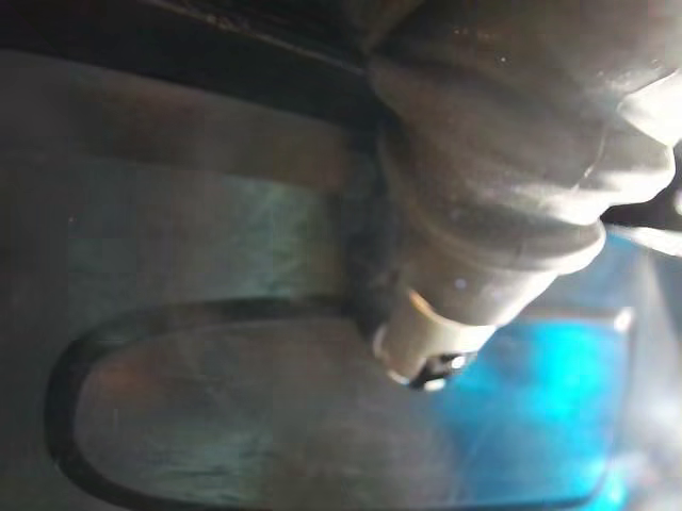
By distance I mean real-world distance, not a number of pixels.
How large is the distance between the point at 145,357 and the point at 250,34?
0.252 ft

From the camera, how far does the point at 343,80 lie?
0.07 meters

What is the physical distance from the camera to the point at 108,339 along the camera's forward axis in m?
0.08

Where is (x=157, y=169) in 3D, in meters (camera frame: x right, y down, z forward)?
(-0.045, -0.022, 0.075)

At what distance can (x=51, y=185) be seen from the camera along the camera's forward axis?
68 mm

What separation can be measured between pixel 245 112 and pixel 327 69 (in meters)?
0.02

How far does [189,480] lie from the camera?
0.09m

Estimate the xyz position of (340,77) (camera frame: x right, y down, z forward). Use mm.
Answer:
(-2, -42, 74)

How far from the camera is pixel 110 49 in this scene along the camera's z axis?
0.216ft

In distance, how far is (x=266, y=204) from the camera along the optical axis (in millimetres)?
85

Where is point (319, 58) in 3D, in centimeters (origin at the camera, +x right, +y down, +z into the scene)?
(-0.7, -4.5, 7.0)

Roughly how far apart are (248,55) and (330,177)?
32 millimetres

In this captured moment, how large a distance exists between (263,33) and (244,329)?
0.07m

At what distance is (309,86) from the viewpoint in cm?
7.5

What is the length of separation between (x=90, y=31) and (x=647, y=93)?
0.310ft

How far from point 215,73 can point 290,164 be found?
2.4 cm

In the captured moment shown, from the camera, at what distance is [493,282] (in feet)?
0.22

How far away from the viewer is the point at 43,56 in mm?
63
